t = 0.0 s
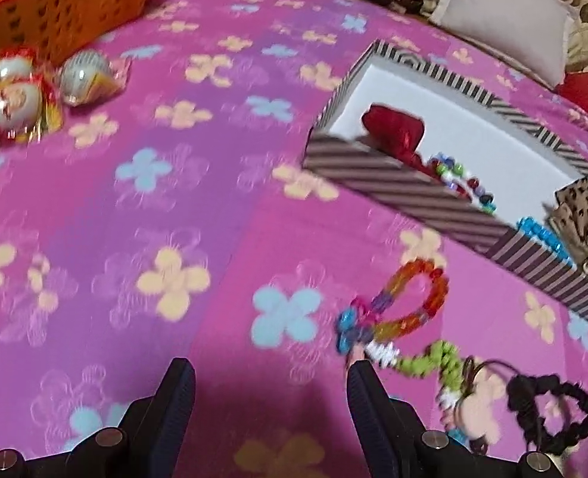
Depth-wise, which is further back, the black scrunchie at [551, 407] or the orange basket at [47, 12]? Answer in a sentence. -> Measured from the camera, the farther of the black scrunchie at [551, 407] and the orange basket at [47, 12] is the orange basket.
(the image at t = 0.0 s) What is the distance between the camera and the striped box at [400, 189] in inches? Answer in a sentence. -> From where the picture was taken, the striped box at [400, 189] is about 9.3 inches away.
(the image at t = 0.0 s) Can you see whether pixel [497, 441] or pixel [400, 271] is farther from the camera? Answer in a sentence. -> Between pixel [400, 271] and pixel [497, 441], the one that lies farther from the camera is pixel [400, 271].
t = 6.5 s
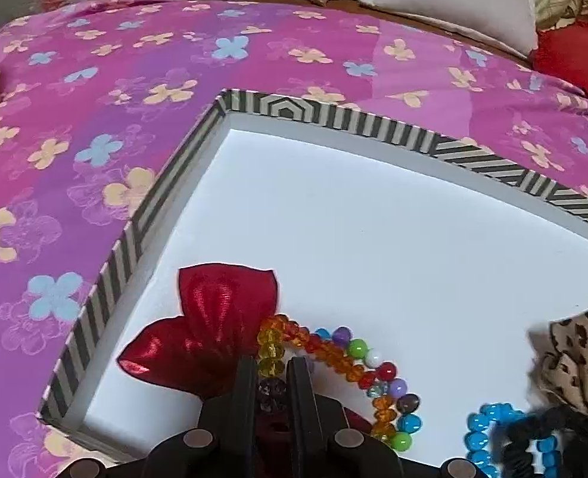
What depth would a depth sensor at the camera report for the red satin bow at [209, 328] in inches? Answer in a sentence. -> The z-distance from the camera to the red satin bow at [209, 328] is 5.8 inches.
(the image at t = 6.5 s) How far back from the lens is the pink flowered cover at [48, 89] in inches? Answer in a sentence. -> The distance from the camera to the pink flowered cover at [48, 89] comes out to 12.2 inches.
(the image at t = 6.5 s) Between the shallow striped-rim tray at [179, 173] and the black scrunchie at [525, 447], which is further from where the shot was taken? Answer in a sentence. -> Checking the black scrunchie at [525, 447] against the shallow striped-rim tray at [179, 173], the farther from the camera turns out to be the shallow striped-rim tray.
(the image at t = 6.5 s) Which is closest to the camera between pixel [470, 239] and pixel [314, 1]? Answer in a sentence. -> Of pixel [470, 239] and pixel [314, 1], the camera is closer to pixel [470, 239].
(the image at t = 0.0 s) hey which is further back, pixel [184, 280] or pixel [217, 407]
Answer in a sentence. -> Of pixel [184, 280] and pixel [217, 407], the one farther from the camera is pixel [184, 280].
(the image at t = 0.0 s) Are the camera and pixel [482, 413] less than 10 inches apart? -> yes
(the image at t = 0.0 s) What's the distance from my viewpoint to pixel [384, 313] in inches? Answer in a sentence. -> From the look of it, pixel [384, 313] is 7.8 inches from the camera.
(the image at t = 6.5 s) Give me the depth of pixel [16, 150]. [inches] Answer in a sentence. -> Measured from the camera, pixel [16, 150] is 10.0 inches away.
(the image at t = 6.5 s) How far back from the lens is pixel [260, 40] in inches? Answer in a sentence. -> The depth of pixel [260, 40] is 15.1 inches.
